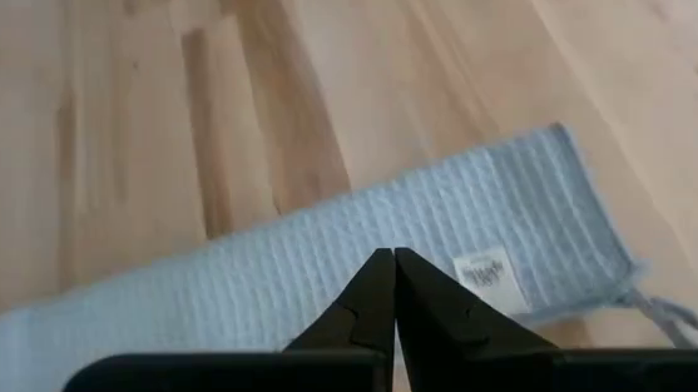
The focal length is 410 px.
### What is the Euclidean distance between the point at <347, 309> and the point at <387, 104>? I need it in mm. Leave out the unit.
173

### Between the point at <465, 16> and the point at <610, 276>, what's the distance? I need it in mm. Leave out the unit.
160

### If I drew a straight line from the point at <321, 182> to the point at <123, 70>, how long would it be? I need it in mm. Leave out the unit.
173

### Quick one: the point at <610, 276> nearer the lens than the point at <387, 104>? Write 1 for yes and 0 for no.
1

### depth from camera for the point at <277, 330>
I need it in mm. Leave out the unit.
186

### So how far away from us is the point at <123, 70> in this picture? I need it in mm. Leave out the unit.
281

